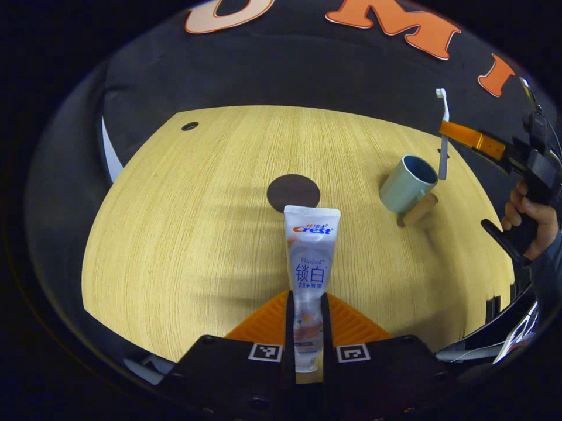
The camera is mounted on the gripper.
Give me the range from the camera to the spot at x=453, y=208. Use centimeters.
31.3
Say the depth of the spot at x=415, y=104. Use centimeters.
51.4
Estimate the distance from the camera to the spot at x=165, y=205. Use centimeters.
30.5
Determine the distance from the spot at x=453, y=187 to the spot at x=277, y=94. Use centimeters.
71.8
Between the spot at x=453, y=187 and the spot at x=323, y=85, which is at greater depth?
spot at x=323, y=85
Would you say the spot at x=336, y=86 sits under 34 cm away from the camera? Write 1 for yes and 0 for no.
0
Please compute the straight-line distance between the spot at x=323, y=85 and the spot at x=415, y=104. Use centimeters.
40.9
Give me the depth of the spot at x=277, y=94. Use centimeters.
60.0
